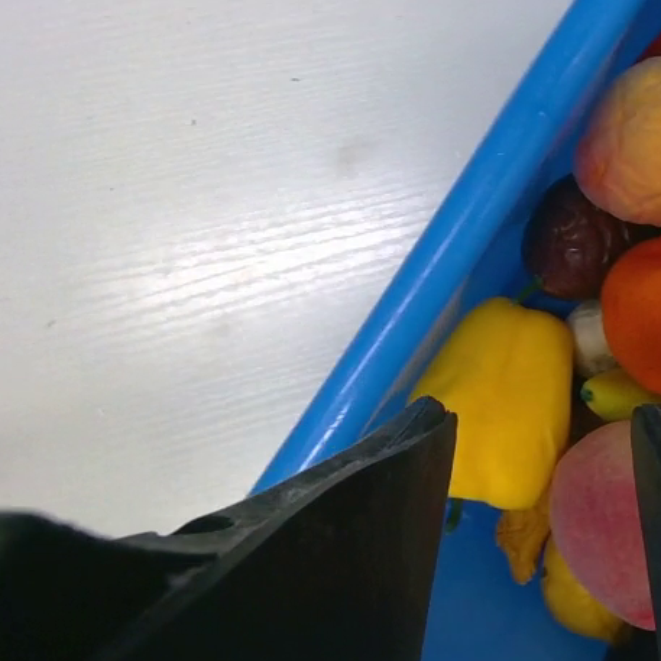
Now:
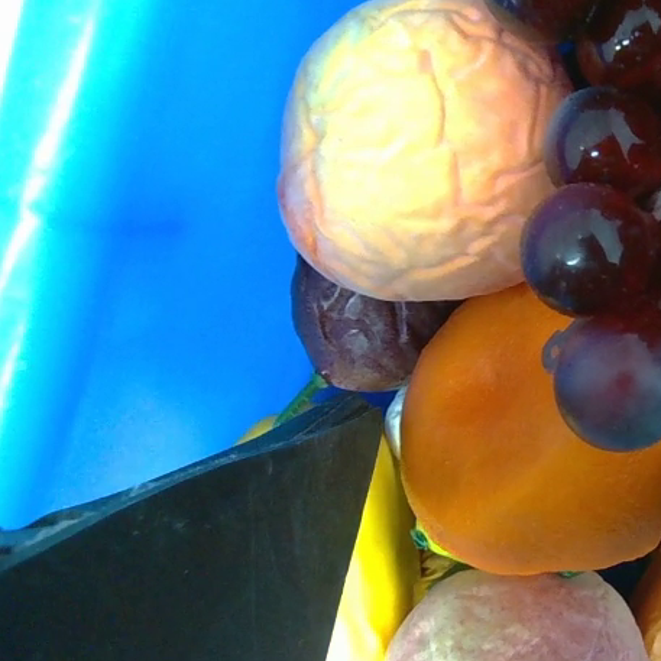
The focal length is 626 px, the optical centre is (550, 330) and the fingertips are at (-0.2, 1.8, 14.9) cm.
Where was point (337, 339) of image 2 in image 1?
[562, 253]
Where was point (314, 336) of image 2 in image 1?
[547, 249]
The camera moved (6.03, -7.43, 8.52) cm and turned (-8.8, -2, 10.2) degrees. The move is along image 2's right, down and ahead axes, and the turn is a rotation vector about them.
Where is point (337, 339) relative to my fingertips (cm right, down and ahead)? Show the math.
Same point in image 1: (562, 253)
Lens distortion: small
Without the rotation = (562, 253) rotated by (8.8, 2, -10.2) degrees = (562, 150)
Disparity in x = 562 - 337 = 225 px
Pixels from centre = 562 - 550 = 12 px
Depth = (focal length * move right - pixels from centre * move ahead) / disparity = (626 * 6.03 - 12 * 8.52) / 225 = (3774.78 - 102.24) / 225 = 3672.54 / 225 = 16.3 cm
Right of the camera = (x - centre x) * depth / focal length = (337 - 550) * 16.3 / 626 = -5.5 cm
Down from the camera = (y - centre y) * depth / focal length = (339 - 330) * 16.3 / 626 = 0.2 cm
Offset = (right, down, depth) - fingertips = (-5.5, 0.2, 16.3) - (-0.2, 1.8, 14.9) = (-5.3, -1.6, 1.4) cm
Between the fingers? no
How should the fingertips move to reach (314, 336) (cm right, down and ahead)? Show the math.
Same point in image 1: (547, 249)
Lens distortion: small
Without the rotation = (547, 249) rotated by (8.8, 2, -10.2) degrees = (546, 149)
Disparity in x = 546 - 314 = 232 px
Pixels from centre = 546 - 550 = -4 px
Depth = (focal length * move right - pixels from centre * move ahead) / disparity = (626 * 6.03 - (-4) * 8.52) / 232 = (3774.78 - (-34.08)) / 232 = 3808.86 / 232 = 16.4 cm
Right of the camera = (x - centre x) * depth / focal length = (314 - 550) * 16.4 / 626 = -6.2 cm
Down from the camera = (y - centre y) * depth / focal length = (336 - 330) * 16.4 / 626 = 0.2 cm
Offset = (right, down, depth) - fingertips = (-6.2, 0.2, 16.4) - (-0.2, 1.8, 14.9) = (-6.0, -1.6, 1.5) cm
Between the fingers? no
